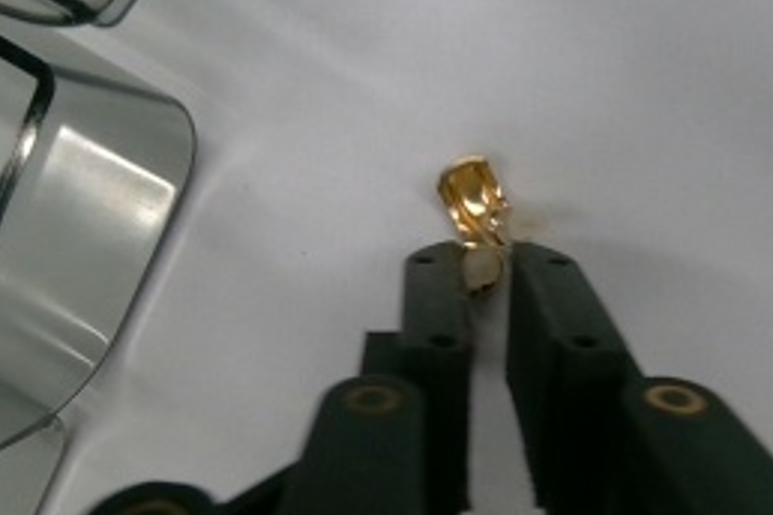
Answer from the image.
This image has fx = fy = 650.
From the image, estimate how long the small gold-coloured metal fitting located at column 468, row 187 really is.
0.020 m
